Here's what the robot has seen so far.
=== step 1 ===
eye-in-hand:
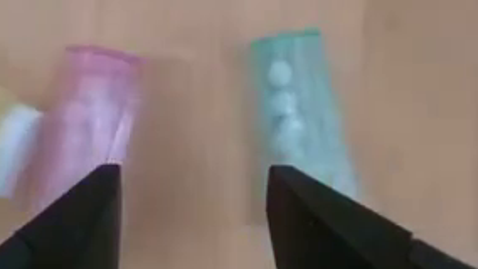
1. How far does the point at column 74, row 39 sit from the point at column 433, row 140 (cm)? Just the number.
13.0
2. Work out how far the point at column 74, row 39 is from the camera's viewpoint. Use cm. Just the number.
16.3
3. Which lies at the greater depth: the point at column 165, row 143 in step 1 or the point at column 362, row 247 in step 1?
point at column 165, row 143 in step 1
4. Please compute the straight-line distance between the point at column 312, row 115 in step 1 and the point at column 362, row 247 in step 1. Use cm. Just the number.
11.0
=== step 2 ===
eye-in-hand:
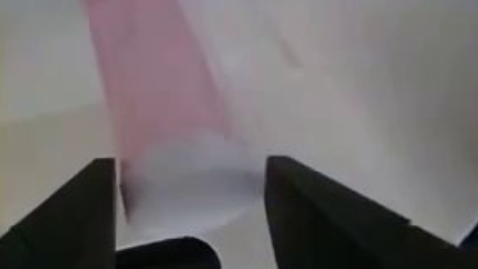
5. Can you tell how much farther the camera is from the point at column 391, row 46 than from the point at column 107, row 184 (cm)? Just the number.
10.1
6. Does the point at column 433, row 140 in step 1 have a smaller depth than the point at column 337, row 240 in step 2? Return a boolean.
false
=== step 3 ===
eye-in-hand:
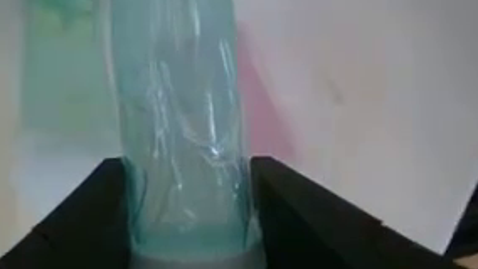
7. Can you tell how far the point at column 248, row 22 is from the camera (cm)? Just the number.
18.7
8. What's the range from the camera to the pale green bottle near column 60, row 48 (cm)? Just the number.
17.1
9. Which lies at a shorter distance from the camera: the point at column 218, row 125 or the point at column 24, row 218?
point at column 218, row 125
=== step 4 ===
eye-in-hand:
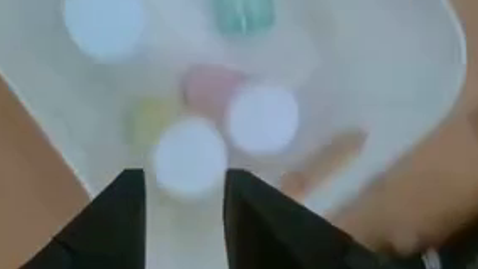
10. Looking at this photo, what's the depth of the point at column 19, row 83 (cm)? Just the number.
22.1
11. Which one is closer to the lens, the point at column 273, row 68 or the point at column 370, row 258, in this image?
point at column 370, row 258
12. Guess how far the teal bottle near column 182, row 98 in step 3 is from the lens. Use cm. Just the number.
10.1
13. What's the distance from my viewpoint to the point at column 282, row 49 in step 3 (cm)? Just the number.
20.4
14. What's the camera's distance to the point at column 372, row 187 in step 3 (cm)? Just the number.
31.4
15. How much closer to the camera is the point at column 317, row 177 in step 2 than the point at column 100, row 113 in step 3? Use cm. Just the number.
9.9
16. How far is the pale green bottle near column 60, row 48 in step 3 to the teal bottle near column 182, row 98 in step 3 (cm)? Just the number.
8.8
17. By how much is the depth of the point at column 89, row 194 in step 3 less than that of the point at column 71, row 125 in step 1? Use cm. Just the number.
6.9
